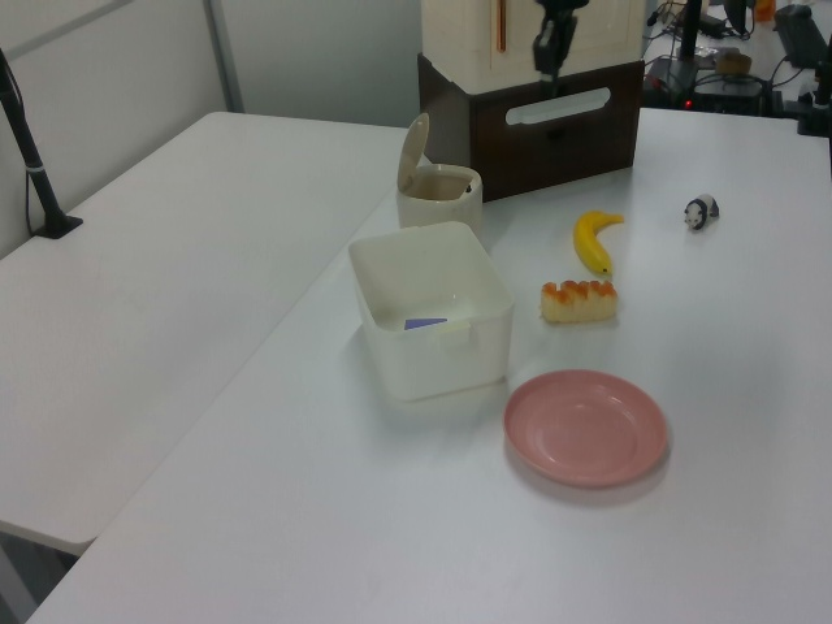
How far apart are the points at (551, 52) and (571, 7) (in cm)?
5.9
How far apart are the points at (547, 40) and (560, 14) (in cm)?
3.7
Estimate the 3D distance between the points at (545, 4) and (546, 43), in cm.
4.9
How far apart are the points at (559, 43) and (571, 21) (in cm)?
3.5
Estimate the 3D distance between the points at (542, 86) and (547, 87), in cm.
0.8
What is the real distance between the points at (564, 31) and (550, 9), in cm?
4.0
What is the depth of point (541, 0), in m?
1.020
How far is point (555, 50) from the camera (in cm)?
107.2
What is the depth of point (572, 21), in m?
1.059
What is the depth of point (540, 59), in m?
1.047
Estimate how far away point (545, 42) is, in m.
1.023
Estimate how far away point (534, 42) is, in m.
1.026
